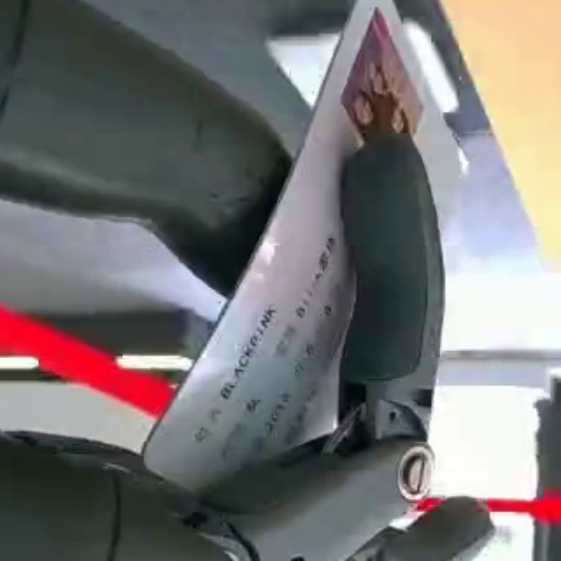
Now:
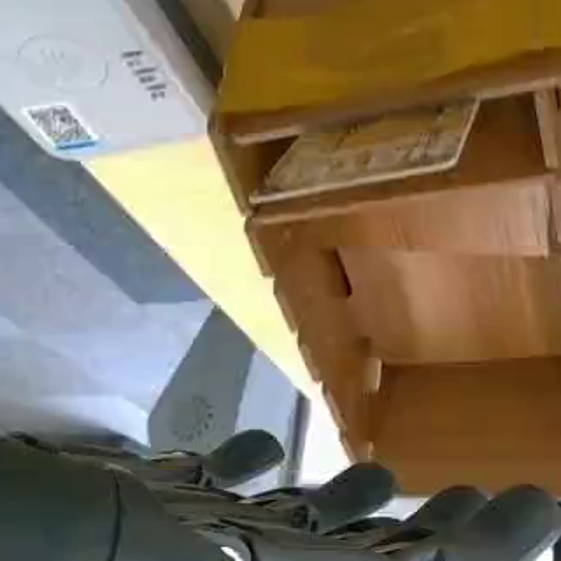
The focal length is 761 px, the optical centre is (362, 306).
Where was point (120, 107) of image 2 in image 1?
out of view
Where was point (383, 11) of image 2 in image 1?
out of view
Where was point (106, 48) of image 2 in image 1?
out of view
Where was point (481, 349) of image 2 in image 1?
out of view
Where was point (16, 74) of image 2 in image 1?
out of view
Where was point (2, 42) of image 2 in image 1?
out of view
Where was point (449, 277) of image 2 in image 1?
out of view
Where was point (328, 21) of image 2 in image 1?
out of view
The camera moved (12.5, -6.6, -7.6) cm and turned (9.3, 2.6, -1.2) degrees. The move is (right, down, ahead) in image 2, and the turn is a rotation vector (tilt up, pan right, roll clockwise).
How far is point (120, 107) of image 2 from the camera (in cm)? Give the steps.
Match in image 1: out of view, so can't triangulate
Depth: about 28.4 cm
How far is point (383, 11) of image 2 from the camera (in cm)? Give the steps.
Match in image 1: out of view, so can't triangulate
Depth: about 23.6 cm
